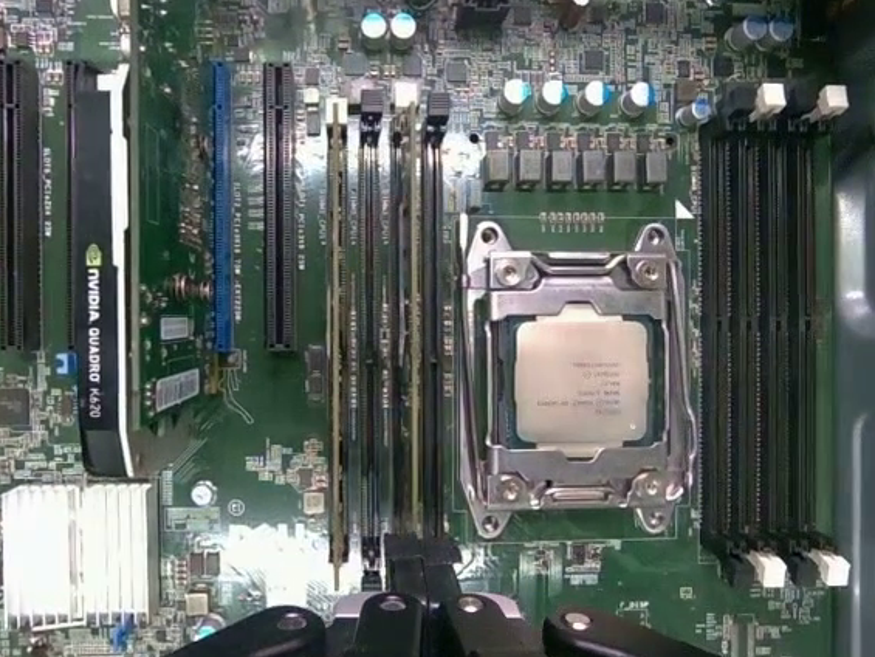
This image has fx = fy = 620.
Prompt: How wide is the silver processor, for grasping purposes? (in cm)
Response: roughly 4cm

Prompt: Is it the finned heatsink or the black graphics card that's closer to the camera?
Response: The nearer one is the black graphics card.

